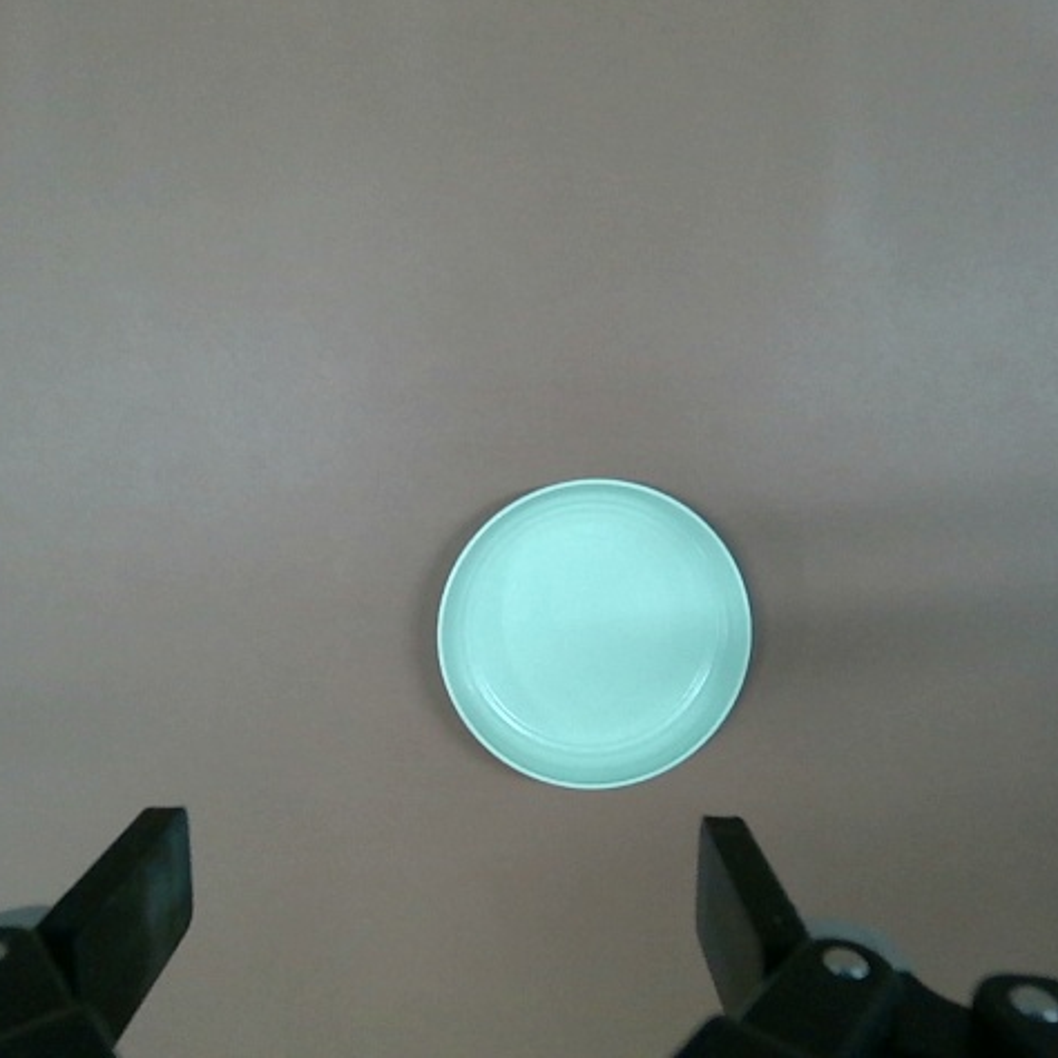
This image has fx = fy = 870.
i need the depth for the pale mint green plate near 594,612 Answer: 22.5 inches
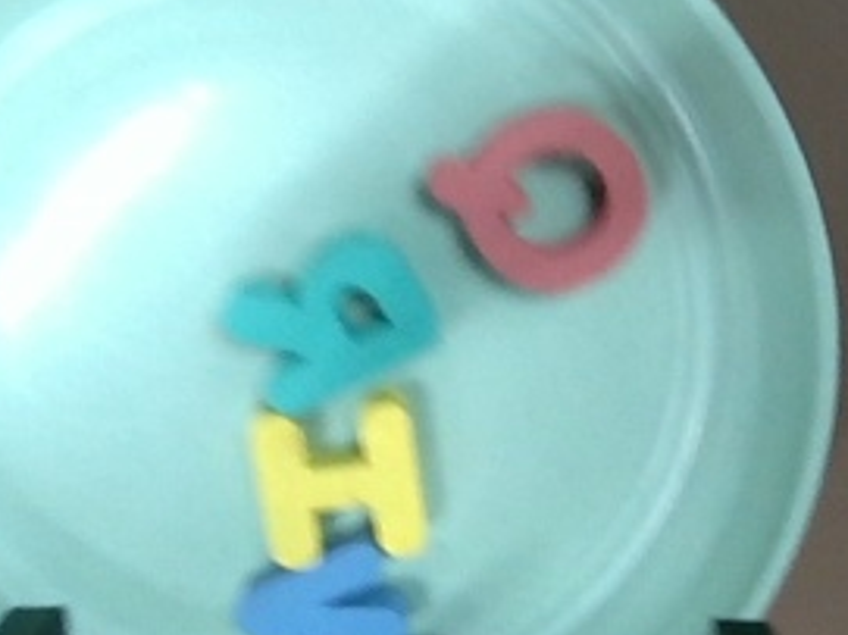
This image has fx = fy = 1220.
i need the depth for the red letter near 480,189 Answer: 8.3 inches
